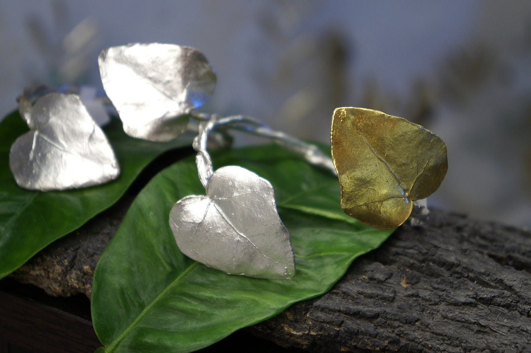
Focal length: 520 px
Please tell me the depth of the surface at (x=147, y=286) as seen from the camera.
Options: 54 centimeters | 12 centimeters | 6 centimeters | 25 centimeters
12 centimeters
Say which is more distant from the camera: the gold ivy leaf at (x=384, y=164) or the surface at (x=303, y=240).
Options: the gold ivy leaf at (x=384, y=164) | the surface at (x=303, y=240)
the surface at (x=303, y=240)
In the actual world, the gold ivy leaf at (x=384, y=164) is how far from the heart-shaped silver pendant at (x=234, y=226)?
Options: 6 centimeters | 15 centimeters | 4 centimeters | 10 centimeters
4 centimeters
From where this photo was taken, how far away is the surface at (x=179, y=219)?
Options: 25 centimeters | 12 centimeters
12 centimeters
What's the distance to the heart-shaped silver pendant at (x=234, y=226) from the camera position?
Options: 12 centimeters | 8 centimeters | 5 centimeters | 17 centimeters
12 centimeters
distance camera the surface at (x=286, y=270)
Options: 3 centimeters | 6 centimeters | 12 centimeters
12 centimeters
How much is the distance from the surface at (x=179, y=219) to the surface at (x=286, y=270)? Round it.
3 centimeters.
